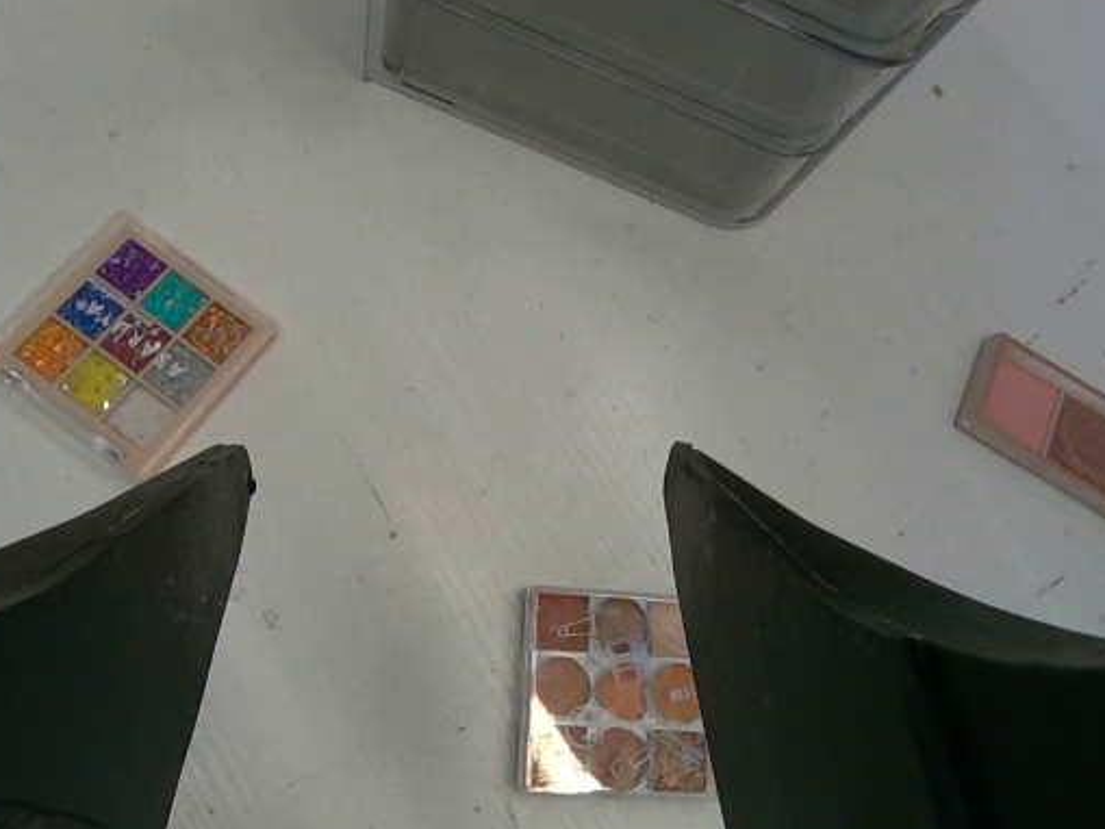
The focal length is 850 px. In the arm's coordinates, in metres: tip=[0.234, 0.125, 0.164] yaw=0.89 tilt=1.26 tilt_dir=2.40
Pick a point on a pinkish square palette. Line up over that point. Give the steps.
Pinkish square palette: at (613, 719)
Spot straight below the gripper: (386, 581)
Error right in the image ~ 0.079 m
Error up in the image ~ -0.043 m
Image right, in the arm's axes = (cos(yaw), sin(yaw)) = (cos(0.89), sin(0.89)) = (0.629, 0.777)
Image up, in the arm's axes = (-sin(yaw), cos(yaw)) = (-0.777, 0.629)
Move = error right * image right + error up * image up = 0.079 * (0.629, 0.777) + (-0.043) * (-0.777, 0.629) = (0.083, 0.034) m
Target = tip + move = (0.234, 0.125) + (0.083, 0.034) = (0.317, 0.159) m
Length of the move = sqrt(0.083**2 + 0.034**2) = 0.090 m
Already lined up (within 0.02 m)? 0.090 >= 0.02, so no
